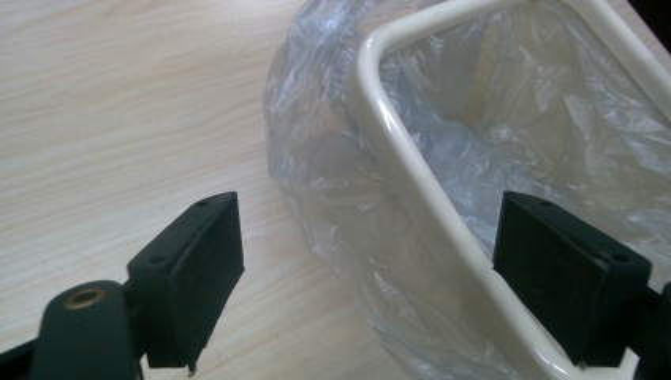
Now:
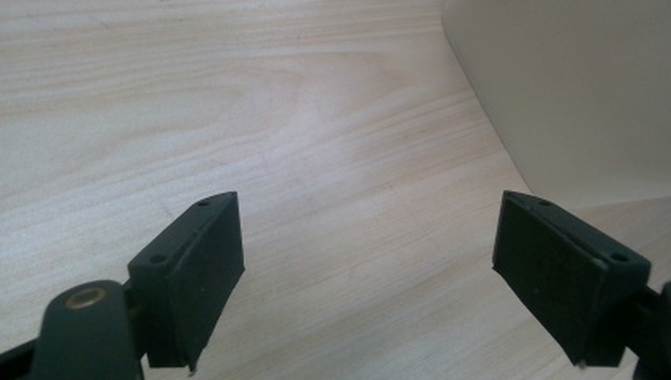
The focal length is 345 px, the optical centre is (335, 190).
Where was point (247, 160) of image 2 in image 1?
hidden
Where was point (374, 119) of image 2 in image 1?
[265, 287]
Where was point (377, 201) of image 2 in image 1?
[266, 349]
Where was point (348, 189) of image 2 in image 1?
[245, 343]
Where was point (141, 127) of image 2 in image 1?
hidden
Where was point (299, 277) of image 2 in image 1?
out of view
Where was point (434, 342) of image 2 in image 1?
out of view
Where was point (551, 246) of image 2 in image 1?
on the gripper
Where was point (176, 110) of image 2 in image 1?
hidden
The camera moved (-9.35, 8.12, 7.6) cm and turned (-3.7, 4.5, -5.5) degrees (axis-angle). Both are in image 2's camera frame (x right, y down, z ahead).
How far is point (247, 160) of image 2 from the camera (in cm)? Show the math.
Match in image 1: hidden, so can't triangulate
Depth ≈ 14.4 cm
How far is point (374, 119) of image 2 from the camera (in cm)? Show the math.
Match in image 1: (265, 287)
Lens distortion: small
Without the rotation = (265, 287) rotated by (3.7, -4.5, 5.5) degrees = (230, 257)
Parallax in x = 230 − 374 = -144 px
Pixels from centre = 230 − 335 = -105 px
Depth = (focal length × move right − pixels from centre × move ahead) ÷ parallax = (345 × (-9.35) − (-105) × 7.6) ÷ (-144) = (-3225.75 − (-798)) ÷ (-144) = -2427.75 ÷ (-144) = 16.9 cm
